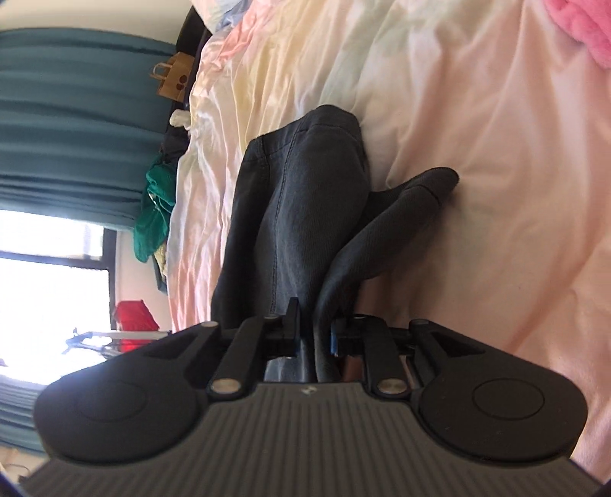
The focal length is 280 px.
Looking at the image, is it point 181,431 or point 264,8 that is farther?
point 264,8

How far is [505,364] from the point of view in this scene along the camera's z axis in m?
0.06

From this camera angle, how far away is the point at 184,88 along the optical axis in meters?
1.36

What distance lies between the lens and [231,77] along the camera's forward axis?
1.642 feet

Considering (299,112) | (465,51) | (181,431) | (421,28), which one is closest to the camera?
(181,431)

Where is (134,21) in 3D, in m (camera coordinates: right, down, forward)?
(-1.099, -1.338, 1.123)

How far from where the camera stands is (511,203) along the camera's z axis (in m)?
0.12

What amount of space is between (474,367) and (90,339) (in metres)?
1.53

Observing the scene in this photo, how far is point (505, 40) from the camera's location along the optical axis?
107 mm

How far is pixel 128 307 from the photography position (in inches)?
48.52

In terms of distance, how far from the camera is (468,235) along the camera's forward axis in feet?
0.44

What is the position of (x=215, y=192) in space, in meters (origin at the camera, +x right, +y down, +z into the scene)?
(-0.177, -0.083, 0.503)

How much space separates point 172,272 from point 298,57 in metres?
0.56

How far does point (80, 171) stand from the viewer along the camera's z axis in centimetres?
122.5

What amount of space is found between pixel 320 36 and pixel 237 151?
0.23 metres

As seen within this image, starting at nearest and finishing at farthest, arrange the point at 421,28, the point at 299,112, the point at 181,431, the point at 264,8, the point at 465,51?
the point at 181,431 → the point at 465,51 → the point at 421,28 → the point at 299,112 → the point at 264,8

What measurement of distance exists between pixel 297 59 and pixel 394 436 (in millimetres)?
379

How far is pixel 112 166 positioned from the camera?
1345 mm

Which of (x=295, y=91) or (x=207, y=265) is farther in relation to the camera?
(x=207, y=265)

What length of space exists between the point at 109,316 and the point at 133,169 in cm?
102.2

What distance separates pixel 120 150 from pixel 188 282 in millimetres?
1328

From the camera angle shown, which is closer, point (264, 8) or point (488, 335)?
point (488, 335)

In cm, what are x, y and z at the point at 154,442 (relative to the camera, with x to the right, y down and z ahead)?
(-2.9, 3.8, 3.6)
